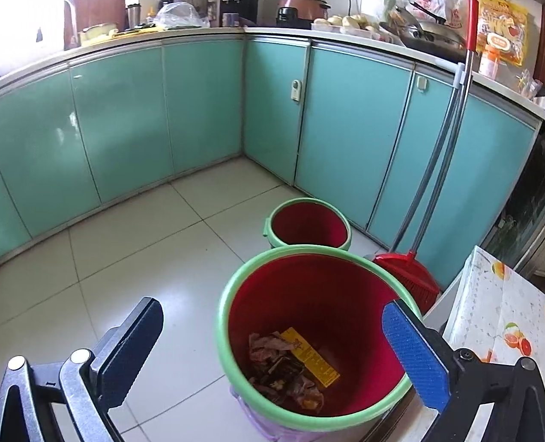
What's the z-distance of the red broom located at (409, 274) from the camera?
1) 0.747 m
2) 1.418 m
1) 0.747 m

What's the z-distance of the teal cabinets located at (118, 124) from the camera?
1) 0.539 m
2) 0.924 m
2) 0.924 m

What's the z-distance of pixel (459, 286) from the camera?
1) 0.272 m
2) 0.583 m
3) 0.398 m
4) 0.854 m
3) 0.398 m

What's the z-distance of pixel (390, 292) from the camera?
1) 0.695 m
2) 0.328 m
2) 0.328 m

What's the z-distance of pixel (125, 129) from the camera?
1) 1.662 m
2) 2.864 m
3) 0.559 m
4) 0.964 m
4) 0.964 m

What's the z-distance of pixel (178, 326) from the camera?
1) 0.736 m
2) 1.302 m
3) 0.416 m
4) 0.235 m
1) 0.736 m

